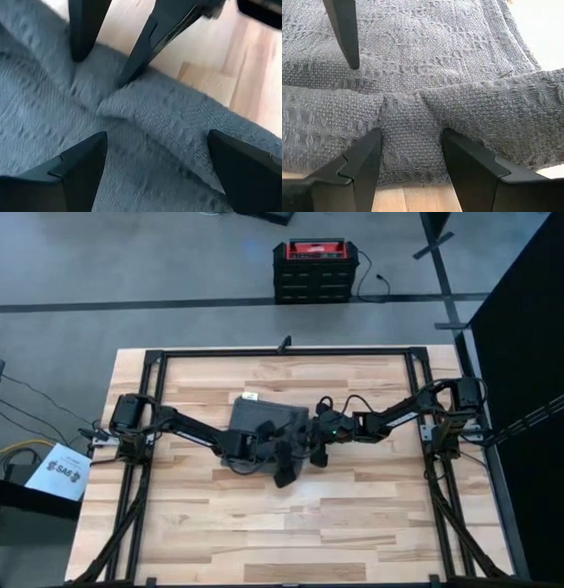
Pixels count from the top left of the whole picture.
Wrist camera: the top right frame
my fingertips and the towel at column 413, row 53, less than 6 cm apart? Write 1 for yes and 0 for no.
0
